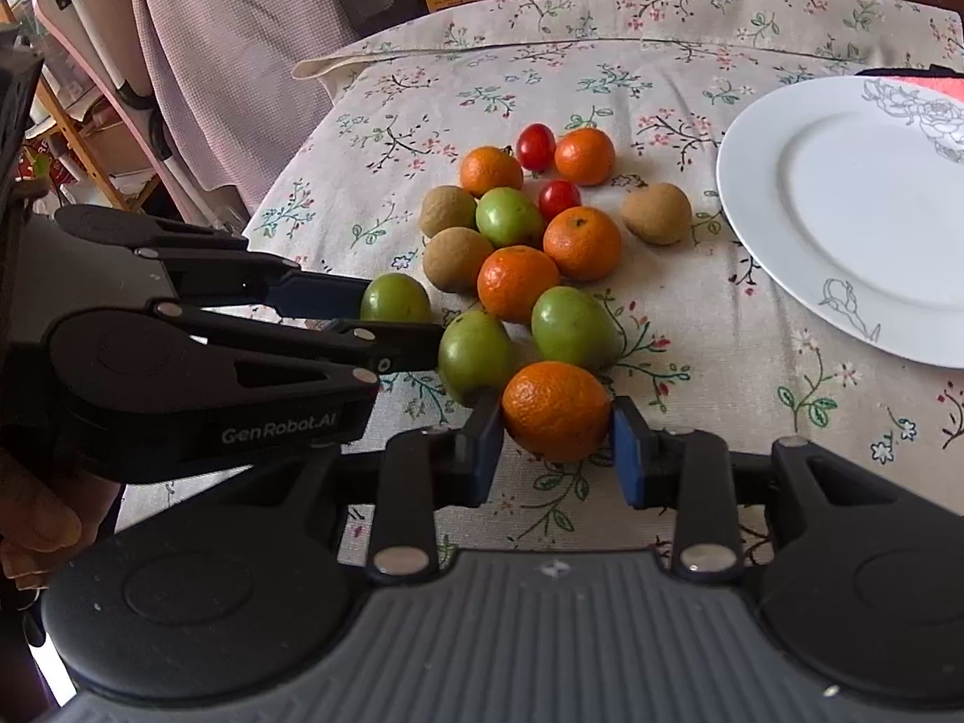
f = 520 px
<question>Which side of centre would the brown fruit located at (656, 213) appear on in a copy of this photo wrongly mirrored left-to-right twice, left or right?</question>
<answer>Right.</answer>
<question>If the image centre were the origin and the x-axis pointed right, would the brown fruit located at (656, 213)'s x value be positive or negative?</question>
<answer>Positive.</answer>
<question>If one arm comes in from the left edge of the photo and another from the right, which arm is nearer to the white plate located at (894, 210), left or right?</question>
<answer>Right.</answer>
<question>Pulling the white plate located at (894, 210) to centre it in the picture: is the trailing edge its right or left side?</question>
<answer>Right.</answer>
